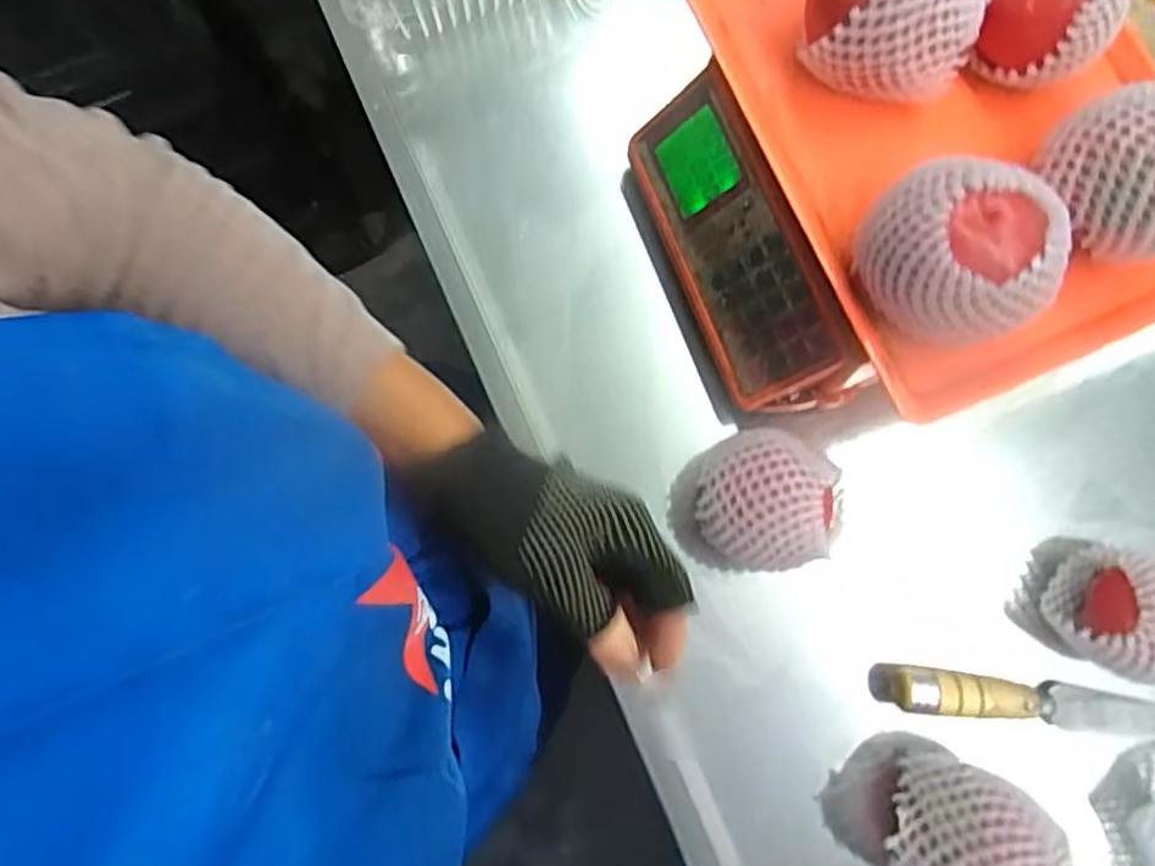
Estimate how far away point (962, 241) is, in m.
0.34
